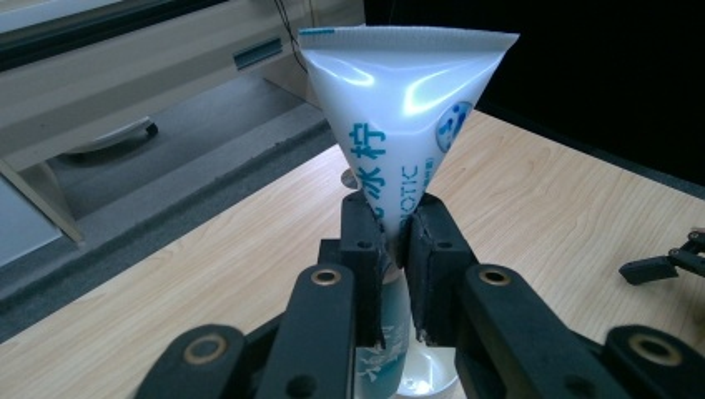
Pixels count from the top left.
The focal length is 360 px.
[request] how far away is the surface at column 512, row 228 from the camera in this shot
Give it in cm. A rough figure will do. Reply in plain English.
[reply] Looking through the camera, the surface at column 512, row 228 is about 42 cm away.
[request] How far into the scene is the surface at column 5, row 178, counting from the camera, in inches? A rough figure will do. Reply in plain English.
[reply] Along the camera's viewing axis, the surface at column 5, row 178 is 42 in out.
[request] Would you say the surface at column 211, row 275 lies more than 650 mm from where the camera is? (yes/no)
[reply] no
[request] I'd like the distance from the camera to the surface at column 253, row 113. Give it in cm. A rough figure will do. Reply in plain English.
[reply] The surface at column 253, row 113 has a depth from the camera of 184 cm.
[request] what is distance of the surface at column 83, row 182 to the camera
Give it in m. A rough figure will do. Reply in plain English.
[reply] Along the camera's viewing axis, the surface at column 83, row 182 is 1.56 m out.
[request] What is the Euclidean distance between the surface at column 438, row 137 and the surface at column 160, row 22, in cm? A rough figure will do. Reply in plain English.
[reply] The surface at column 160, row 22 lies at a distance from the surface at column 438, row 137 of about 131 cm.
